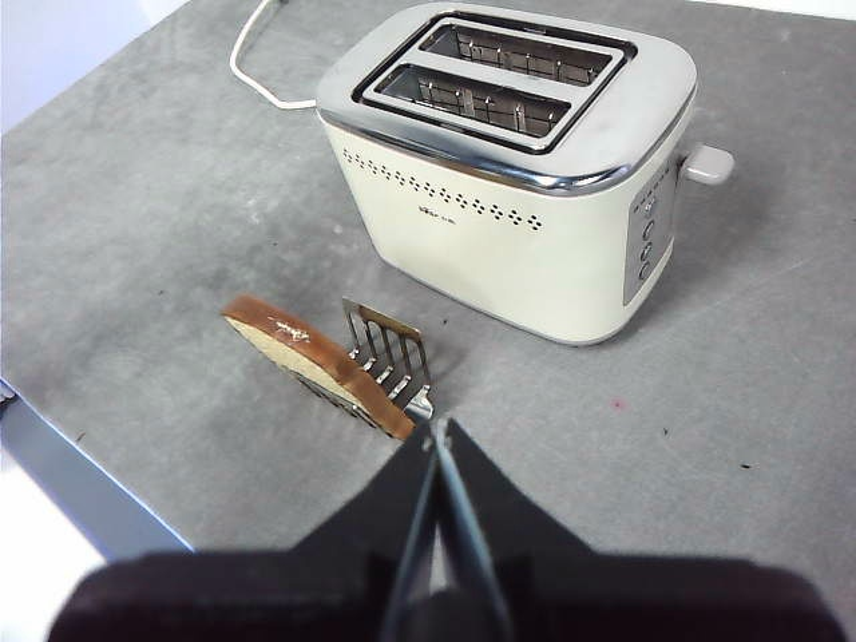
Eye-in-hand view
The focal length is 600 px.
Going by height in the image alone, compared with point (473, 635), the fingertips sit higher.
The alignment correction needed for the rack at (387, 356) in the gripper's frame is 4.4 cm left and 14.3 cm down.
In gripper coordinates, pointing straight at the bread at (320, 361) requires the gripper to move down.
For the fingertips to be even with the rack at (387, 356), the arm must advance 36.1 cm.
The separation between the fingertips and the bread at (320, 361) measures 23.9 cm.
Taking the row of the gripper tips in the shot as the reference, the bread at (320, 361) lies above it.
